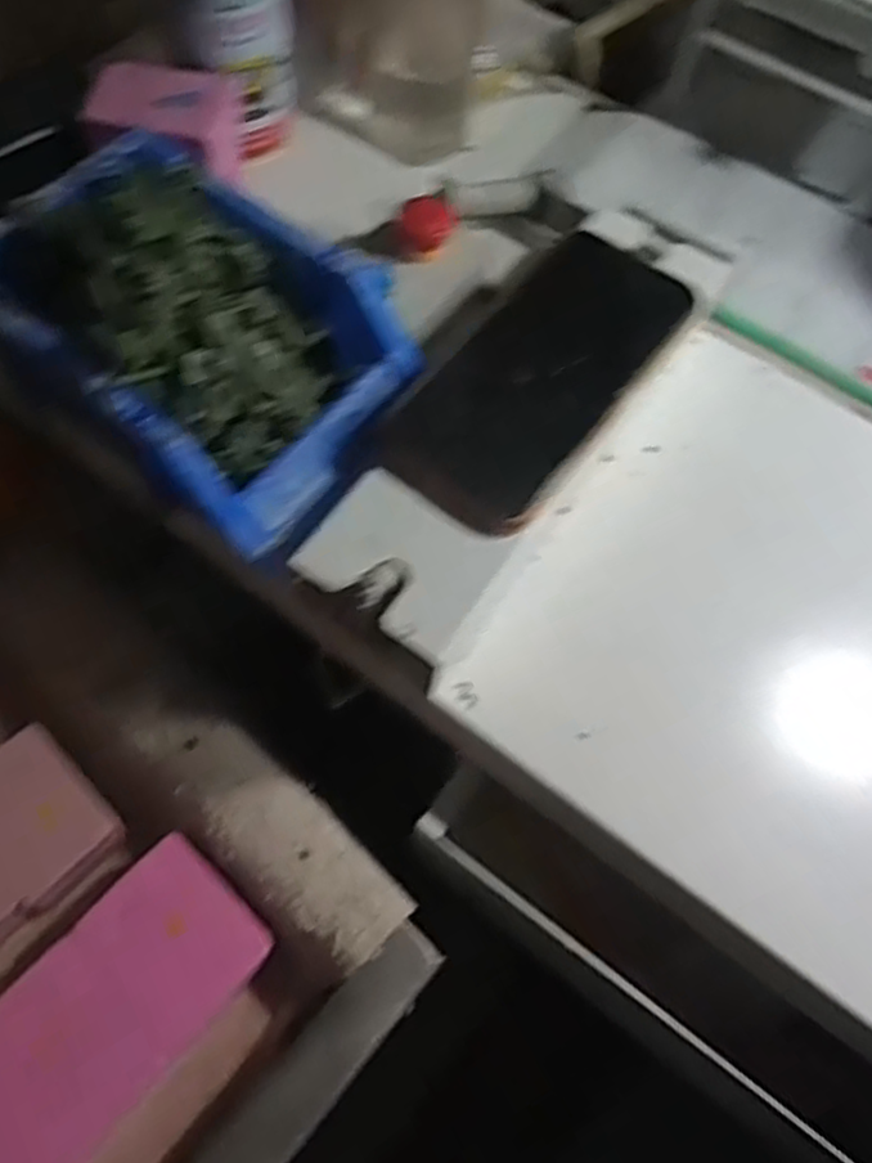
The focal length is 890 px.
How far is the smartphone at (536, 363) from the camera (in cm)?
39.0
